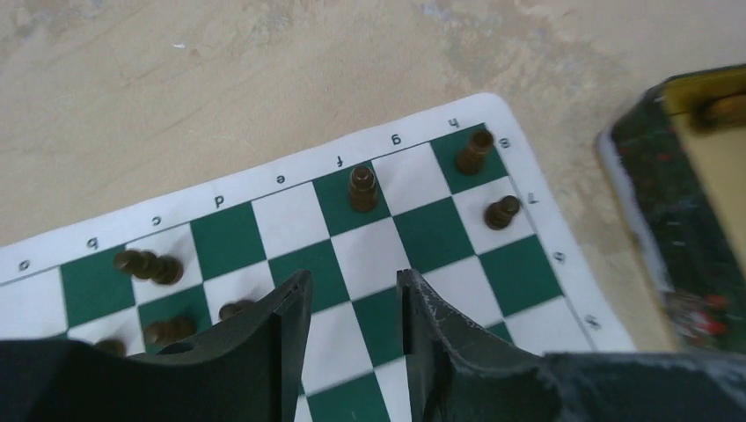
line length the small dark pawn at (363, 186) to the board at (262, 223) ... 6.8 centimetres
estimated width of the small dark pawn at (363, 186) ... 1.5 centimetres
